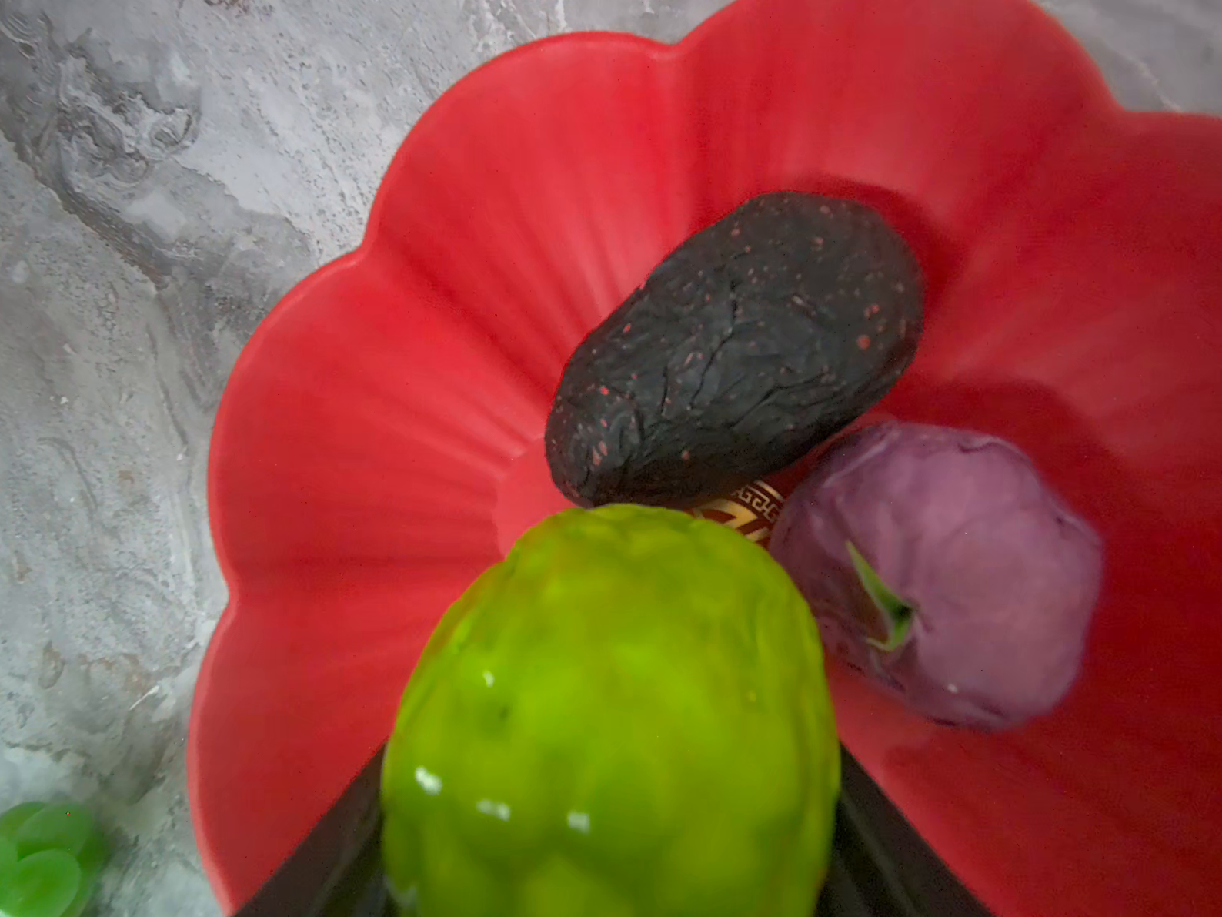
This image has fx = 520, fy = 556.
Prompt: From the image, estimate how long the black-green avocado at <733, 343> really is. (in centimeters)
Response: ~8.6 cm

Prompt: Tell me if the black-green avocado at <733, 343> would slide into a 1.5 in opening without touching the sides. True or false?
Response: false

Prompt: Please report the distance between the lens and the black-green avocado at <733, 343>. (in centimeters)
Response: ~10.4 cm

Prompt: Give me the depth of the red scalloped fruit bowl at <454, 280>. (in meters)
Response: ~0.140 m

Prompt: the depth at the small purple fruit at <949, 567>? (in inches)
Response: ~3.5 in

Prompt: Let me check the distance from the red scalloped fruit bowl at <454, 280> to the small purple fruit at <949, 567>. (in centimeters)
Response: ~12.8 cm

